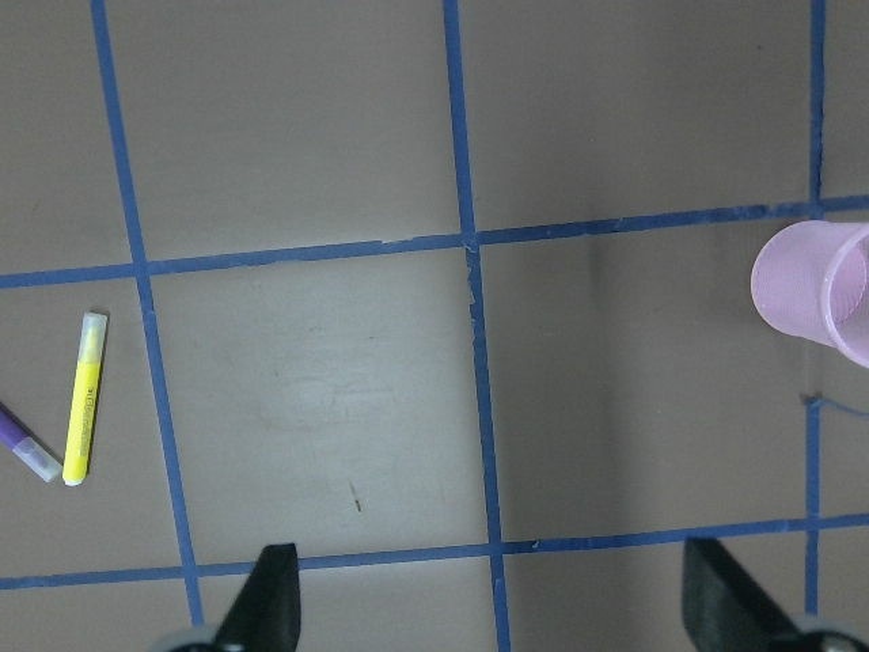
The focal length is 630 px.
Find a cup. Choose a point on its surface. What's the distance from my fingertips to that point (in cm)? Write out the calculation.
Where the fingertips would meet: at (487, 554), depth ≈ 16.0 cm
Cup: at (815, 291), depth ≈ 35.8 cm
Forward = object depth - fingertip depth = 35.8 - 16.0 = 19.8 cm
Right of the fingertips ≈ 20.2 cm
Down from the fingertips ≈ -7.9 cm
Straight-line distance = sqrt(forward^2 + right^2 + down^2) = sqrt(19.8^2 + 20.2^2 + (-7.9)^2) = 29.4 cm
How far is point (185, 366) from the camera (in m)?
0.472
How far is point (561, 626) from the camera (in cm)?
49.4
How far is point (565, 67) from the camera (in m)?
0.428
